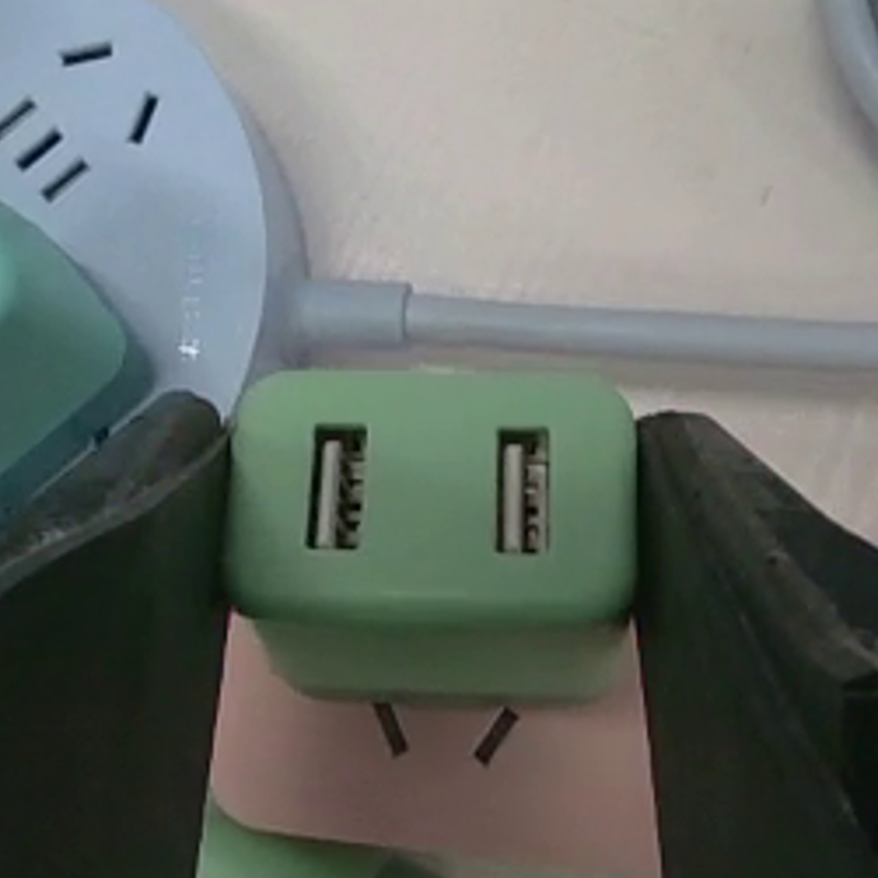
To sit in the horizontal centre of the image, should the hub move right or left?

right

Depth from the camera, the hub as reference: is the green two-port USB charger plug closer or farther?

closer

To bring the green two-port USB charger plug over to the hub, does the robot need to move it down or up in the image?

up

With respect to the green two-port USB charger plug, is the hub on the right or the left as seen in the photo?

left

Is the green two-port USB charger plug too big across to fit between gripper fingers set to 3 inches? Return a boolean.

False

